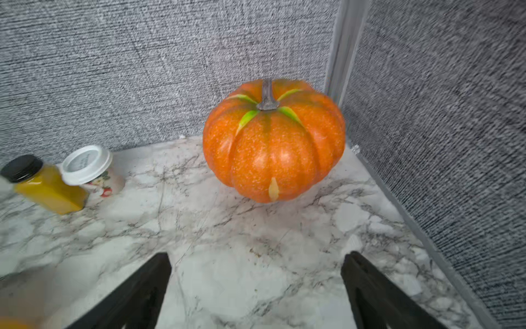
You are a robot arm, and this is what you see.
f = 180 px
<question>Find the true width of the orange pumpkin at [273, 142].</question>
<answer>~19.7 cm</answer>
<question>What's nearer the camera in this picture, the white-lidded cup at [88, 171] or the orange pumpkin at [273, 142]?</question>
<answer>The orange pumpkin</answer>
